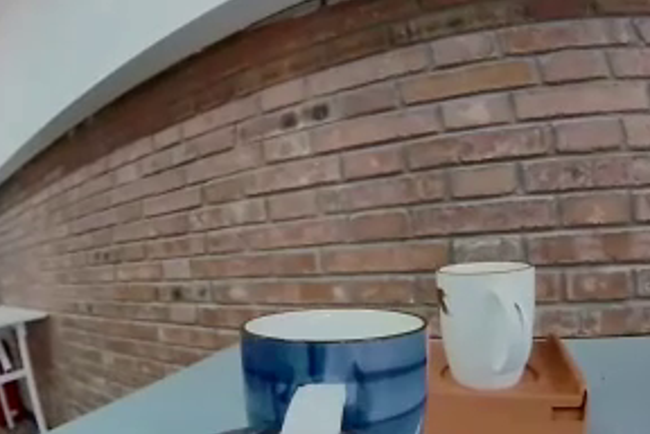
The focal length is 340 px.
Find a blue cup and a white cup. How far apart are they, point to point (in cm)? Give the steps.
Blue cup: at (375, 353), depth ≈ 11.2 cm
White cup: at (486, 301), depth ≈ 21.7 cm
Difference in the image plane ≈ 10.2 cm
Depth difference = 21.7 - 11.2 = 10.5 cm
Straight-line distance = √(difference in the image plane² + depth difference²) = √(10.2² + 10.5²) = 14.6 cm
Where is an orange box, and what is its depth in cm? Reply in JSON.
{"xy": [531, 426], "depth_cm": 19.7}
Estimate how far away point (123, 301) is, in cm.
99.9
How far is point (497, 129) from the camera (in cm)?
48.3
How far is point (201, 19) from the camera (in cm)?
58.7
